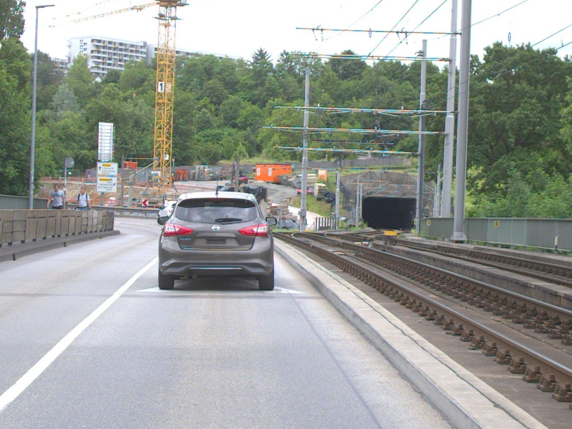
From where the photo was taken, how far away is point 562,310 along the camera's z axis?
18.5m

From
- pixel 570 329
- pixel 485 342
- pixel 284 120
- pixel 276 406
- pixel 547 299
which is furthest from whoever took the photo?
pixel 284 120

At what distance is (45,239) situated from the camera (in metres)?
36.6

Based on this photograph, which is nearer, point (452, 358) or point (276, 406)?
point (276, 406)

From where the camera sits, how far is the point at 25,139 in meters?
55.0

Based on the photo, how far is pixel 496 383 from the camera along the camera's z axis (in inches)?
466

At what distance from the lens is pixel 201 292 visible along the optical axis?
2103 cm

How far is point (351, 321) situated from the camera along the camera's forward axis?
17.1m

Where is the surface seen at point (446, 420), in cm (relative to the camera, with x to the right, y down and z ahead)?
(107, 136, 968)

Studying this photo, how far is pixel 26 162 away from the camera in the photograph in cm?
5442

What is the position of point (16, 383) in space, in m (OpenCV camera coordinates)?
(-2.07, 1.29, 11.06)

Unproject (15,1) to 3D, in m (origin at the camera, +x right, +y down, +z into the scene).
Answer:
(-13.23, -10.39, 70.56)

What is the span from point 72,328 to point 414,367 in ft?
15.4

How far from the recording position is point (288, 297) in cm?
2029

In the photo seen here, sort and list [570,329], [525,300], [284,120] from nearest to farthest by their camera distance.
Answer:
1. [570,329]
2. [525,300]
3. [284,120]

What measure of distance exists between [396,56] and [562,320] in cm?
5006

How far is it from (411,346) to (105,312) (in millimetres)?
5566

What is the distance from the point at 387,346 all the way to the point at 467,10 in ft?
177

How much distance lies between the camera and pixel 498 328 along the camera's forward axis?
1718 cm

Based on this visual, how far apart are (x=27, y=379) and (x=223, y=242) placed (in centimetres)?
989

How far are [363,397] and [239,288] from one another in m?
11.4

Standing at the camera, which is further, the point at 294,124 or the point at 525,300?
the point at 294,124

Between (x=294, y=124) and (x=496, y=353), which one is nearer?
(x=496, y=353)
